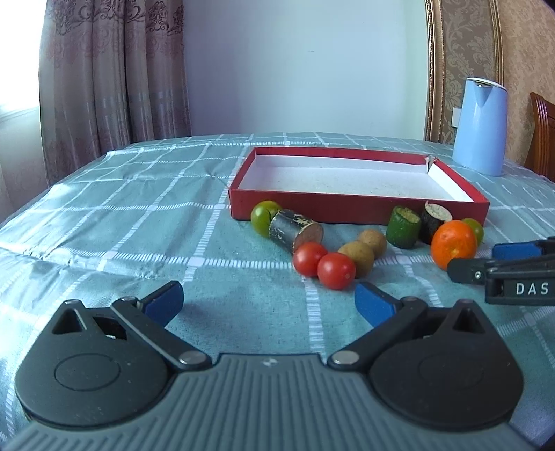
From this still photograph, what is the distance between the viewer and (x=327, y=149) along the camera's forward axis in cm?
40.9

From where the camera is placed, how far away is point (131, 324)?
0.073 meters

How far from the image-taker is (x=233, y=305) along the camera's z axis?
16.0 centimetres

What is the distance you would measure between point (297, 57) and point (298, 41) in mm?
86

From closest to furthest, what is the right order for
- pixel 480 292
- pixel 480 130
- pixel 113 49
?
pixel 480 292
pixel 480 130
pixel 113 49

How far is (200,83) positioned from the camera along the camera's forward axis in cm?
119.0

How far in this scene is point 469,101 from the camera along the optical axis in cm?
44.6

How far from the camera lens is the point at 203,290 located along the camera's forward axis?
6.85 inches

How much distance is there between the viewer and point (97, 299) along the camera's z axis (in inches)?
5.97

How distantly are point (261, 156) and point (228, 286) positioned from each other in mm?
283

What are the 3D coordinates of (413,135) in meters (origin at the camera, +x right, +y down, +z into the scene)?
(0.649, -0.426, 1.067)

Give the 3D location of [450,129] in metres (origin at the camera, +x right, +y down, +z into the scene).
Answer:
(0.766, -0.415, 0.907)

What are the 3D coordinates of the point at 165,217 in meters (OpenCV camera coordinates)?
(-0.127, -0.009, 0.277)

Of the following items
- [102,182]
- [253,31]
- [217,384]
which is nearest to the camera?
[217,384]

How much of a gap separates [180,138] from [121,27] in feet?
2.122

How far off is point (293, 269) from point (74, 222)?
0.923 ft

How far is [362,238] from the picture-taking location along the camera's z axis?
0.695 feet

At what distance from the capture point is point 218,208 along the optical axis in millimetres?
295

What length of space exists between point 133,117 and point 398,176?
1.030 metres

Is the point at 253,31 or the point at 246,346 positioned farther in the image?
the point at 253,31

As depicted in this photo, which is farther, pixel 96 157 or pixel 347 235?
pixel 96 157

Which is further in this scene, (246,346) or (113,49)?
(113,49)

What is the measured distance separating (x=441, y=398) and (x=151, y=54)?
1.390 m
